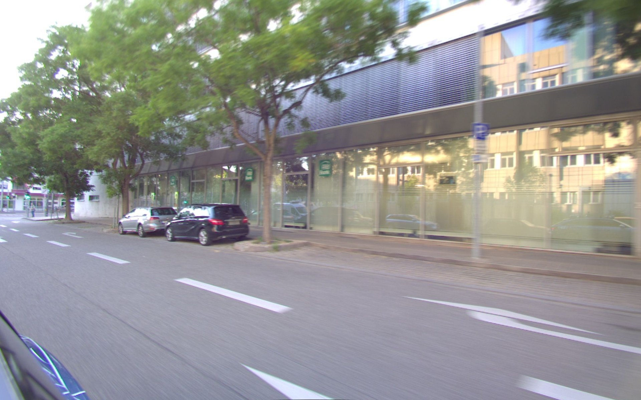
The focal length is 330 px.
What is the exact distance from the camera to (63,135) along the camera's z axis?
581 inches

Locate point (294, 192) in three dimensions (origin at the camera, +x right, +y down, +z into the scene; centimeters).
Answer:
(-126, -39, 1971)

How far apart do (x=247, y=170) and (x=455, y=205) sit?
37.2ft

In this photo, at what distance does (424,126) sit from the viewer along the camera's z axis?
10.8 m

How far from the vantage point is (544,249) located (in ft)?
30.7

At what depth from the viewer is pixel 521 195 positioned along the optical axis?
32.3ft

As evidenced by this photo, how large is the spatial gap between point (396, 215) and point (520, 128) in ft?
15.7

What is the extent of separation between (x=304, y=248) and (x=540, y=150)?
25.2ft

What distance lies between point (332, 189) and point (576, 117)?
8793 millimetres

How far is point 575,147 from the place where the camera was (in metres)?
9.22

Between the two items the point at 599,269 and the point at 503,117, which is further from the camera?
the point at 503,117

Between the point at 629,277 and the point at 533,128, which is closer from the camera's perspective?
the point at 629,277

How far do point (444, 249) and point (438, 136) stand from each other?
378 cm

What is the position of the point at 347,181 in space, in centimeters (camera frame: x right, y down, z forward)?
(137, -74, 1433)

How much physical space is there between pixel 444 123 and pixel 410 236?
13.7ft

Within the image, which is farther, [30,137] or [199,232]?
[30,137]

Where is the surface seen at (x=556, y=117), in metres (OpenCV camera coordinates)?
(6.58, -2.17, 9.12)

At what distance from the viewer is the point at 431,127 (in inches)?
427

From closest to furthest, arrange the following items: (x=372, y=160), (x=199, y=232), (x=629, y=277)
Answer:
(x=629, y=277) → (x=199, y=232) → (x=372, y=160)

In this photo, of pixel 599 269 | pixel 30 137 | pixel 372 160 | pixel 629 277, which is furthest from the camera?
pixel 30 137

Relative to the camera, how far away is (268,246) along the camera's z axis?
10.6 metres

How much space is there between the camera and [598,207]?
869 centimetres

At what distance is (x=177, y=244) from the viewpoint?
13.2 m
